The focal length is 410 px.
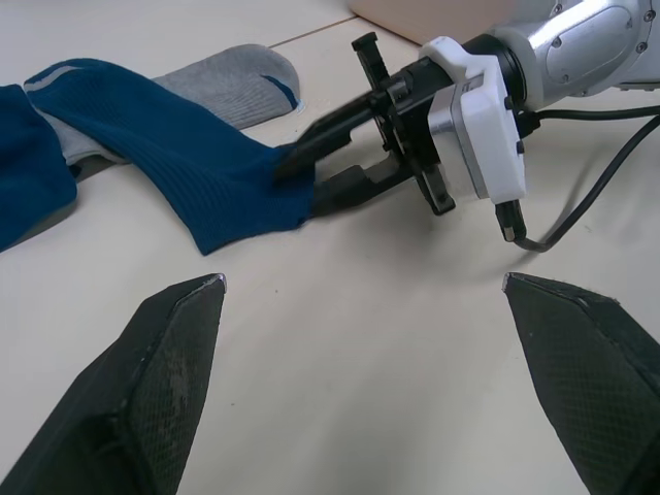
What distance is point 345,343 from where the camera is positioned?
197 millimetres

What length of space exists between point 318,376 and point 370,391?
2.5 cm

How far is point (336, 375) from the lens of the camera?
0.610ft

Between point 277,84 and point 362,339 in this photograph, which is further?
point 277,84

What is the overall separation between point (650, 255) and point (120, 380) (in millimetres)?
298

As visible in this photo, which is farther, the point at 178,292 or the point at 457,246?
the point at 457,246

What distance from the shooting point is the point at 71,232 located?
224 mm

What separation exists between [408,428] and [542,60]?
0.591 ft

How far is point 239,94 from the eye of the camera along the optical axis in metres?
0.315

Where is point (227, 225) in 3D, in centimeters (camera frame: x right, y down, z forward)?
(-5.7, -1.2, 22.4)

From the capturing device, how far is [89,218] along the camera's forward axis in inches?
9.11

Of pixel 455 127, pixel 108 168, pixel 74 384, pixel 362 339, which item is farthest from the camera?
pixel 108 168

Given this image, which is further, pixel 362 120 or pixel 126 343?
pixel 362 120

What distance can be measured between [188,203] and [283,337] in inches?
3.55

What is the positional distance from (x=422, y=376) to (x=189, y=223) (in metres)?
0.142

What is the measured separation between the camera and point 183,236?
0.750 ft

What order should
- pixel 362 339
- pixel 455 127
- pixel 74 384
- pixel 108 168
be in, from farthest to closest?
pixel 108 168 → pixel 362 339 → pixel 455 127 → pixel 74 384

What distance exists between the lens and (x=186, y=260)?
0.219 metres

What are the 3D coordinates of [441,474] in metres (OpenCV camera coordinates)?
(0.045, 0.092, 0.162)

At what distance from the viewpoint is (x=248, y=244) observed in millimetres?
229

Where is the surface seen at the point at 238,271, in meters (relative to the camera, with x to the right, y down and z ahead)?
(-0.049, 0.013, 0.217)

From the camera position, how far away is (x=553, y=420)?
0.081m

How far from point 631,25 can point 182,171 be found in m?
0.235
